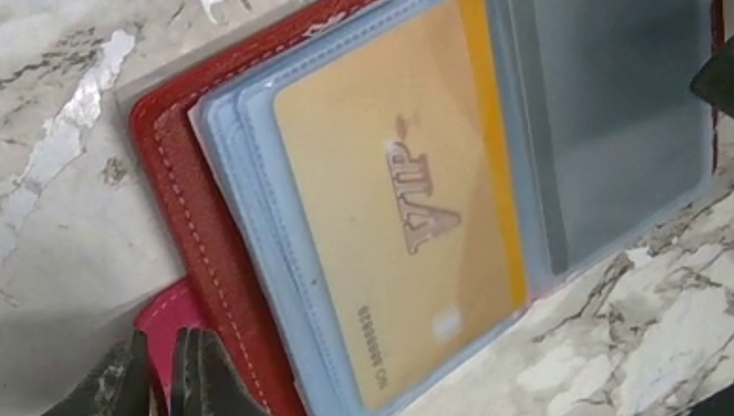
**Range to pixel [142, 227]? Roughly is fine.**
159 mm.

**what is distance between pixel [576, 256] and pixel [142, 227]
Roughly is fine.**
120 mm.

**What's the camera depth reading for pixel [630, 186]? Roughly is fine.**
232 mm.

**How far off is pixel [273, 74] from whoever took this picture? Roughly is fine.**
158 mm.

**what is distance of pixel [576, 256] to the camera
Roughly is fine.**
229 mm.

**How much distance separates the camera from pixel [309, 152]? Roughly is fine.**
167 mm.

